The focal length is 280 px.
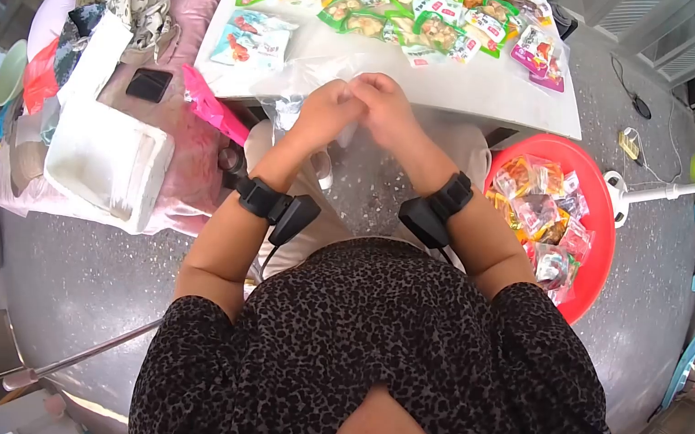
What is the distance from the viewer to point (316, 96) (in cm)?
30.6

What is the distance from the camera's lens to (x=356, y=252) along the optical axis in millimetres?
355

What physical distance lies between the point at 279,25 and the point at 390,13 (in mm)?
204

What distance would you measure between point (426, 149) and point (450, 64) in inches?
9.07

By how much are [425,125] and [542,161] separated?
0.611 m

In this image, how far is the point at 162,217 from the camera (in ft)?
1.652

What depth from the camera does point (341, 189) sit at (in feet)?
2.922

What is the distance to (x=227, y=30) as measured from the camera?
41.6 cm

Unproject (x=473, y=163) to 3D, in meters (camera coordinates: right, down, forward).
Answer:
(0.212, -0.089, 0.431)

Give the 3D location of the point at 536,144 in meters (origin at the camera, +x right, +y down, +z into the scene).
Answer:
(0.639, -0.239, 0.762)

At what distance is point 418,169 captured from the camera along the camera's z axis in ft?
1.055

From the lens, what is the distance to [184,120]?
51.3 cm

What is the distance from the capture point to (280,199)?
317 mm

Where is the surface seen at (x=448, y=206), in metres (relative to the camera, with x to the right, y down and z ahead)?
(0.118, -0.012, 0.314)

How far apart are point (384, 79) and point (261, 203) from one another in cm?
21.4

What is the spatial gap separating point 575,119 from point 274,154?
573 mm

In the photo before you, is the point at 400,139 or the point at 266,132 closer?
the point at 400,139

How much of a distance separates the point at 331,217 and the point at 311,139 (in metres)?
0.212

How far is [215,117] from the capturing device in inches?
17.70
